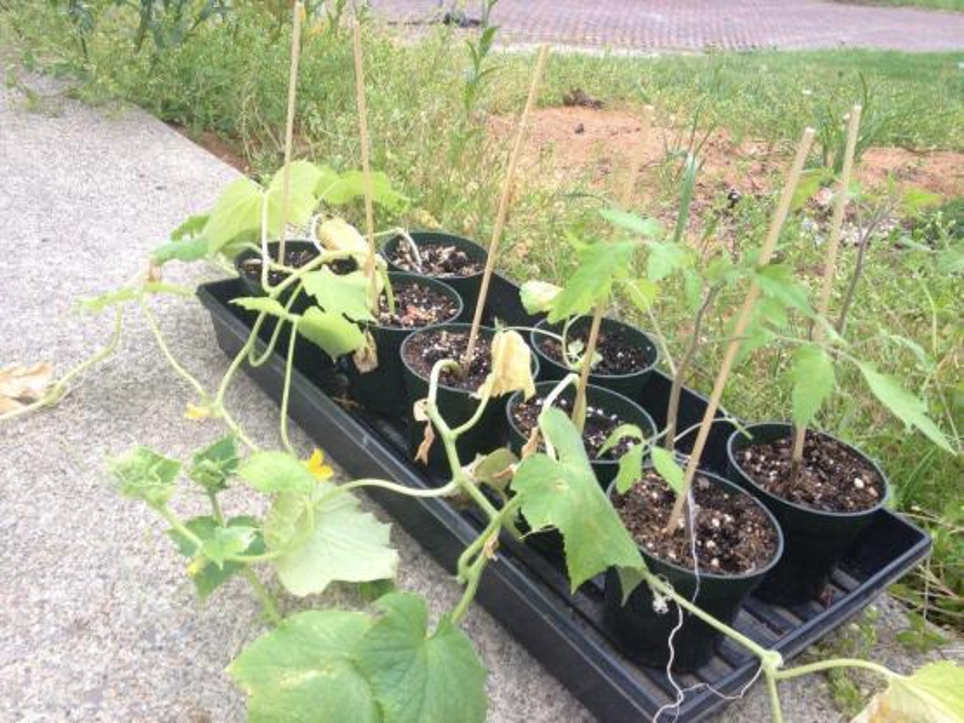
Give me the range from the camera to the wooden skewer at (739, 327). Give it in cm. approx. 83.8 cm
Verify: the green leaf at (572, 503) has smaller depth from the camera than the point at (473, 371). yes
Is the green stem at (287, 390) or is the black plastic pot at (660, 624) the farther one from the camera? the green stem
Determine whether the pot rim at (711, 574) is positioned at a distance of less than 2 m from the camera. yes
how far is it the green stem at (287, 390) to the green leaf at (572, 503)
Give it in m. approx. 0.323 m
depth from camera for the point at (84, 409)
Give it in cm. approx. 111.9 cm
